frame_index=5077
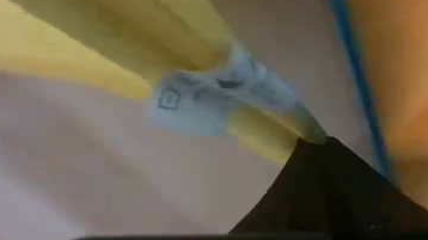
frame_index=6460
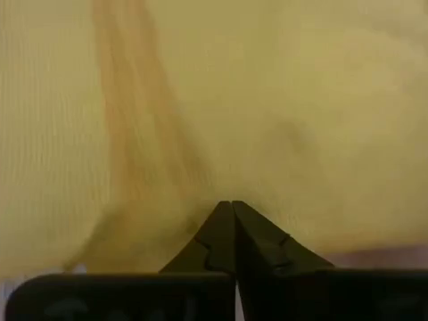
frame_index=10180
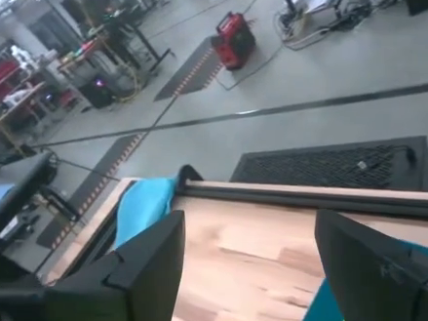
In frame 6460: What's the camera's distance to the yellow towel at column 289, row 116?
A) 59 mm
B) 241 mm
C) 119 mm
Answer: C
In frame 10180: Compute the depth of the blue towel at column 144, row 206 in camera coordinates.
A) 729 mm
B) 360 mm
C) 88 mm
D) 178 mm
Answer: A
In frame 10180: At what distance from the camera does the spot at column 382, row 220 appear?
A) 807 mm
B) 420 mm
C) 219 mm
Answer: B
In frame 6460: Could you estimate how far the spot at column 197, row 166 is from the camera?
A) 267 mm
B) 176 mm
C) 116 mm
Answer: C
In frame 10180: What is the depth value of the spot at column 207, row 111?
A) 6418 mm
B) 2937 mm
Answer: B
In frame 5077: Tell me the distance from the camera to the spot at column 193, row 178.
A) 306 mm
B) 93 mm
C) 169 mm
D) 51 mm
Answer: C
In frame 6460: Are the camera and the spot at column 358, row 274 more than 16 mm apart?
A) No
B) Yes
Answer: B
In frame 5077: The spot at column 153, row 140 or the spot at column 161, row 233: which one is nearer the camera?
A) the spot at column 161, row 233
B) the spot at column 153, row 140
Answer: B
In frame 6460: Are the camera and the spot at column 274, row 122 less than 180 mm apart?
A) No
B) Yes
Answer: B
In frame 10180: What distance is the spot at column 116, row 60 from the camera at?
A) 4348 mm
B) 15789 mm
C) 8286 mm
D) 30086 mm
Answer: A
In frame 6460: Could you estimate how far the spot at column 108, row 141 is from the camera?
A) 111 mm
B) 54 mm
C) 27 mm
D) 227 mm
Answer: A
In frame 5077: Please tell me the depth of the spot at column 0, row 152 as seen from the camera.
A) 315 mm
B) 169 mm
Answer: B
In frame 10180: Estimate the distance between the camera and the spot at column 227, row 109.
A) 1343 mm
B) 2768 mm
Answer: B
